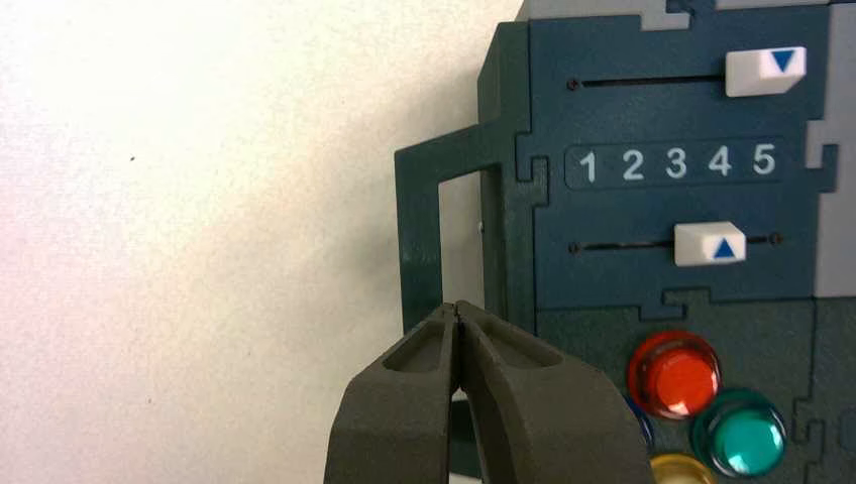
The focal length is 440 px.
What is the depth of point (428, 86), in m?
0.23
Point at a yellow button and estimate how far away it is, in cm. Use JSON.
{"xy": [672, 463], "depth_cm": 15.9}
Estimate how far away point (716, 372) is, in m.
0.15
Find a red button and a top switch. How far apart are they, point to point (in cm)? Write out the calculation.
Red button: pixel (672, 368), depth ~ 15.2 cm
Top switch: pixel (765, 71), depth ~ 14.1 cm
Difference in the image plane ~ 10.3 cm
Depth difference = 15.2 - 14.1 = 1.1 cm
Straight-line distance = sqrt(difference in the image plane**2 + depth difference**2) = sqrt(10.3**2 + 1.1**2) = 10.4 cm
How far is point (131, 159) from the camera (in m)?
0.24
